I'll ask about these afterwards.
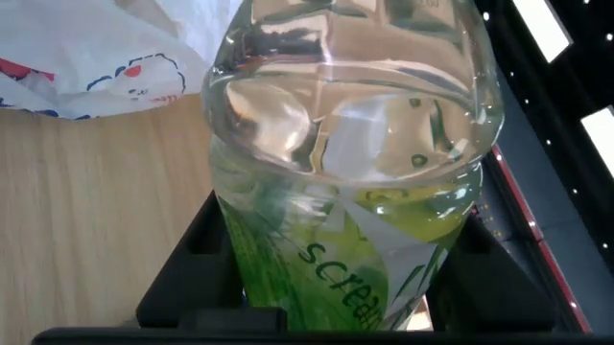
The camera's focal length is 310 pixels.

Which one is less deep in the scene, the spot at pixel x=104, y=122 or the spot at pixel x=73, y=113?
the spot at pixel x=73, y=113
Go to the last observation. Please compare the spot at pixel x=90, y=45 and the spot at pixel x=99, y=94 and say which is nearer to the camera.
the spot at pixel x=90, y=45
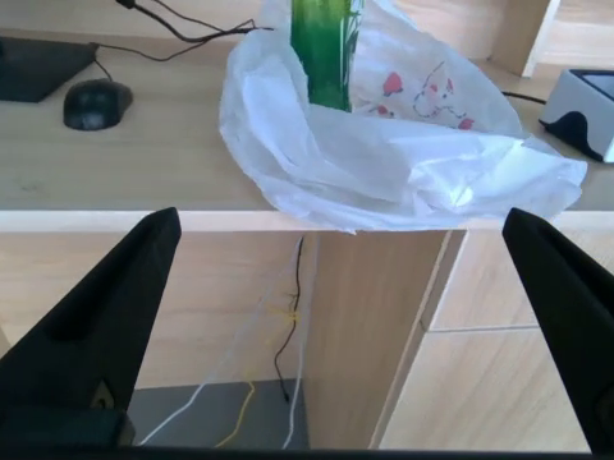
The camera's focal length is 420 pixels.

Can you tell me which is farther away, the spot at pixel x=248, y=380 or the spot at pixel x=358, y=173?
the spot at pixel x=248, y=380
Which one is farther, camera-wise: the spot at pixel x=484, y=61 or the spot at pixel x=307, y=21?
the spot at pixel x=484, y=61
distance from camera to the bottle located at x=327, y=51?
14.0 inches
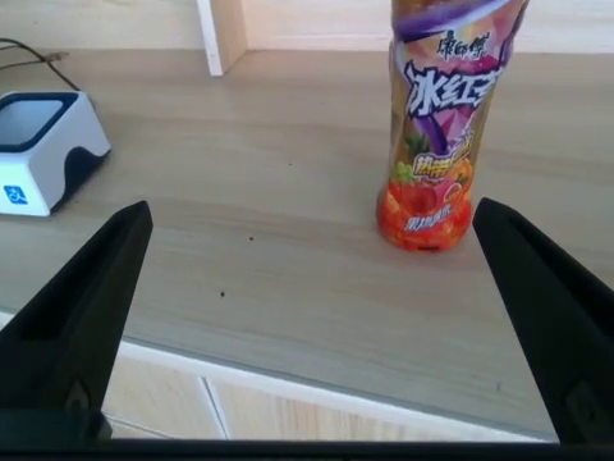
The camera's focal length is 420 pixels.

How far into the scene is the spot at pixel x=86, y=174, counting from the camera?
14.7 inches
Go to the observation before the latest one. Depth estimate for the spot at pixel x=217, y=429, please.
41.5 inches
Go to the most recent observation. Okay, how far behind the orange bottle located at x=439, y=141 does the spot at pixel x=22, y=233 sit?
4.2 inches
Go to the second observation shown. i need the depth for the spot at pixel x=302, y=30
13.9 inches
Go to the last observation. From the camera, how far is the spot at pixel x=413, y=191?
10.0 inches
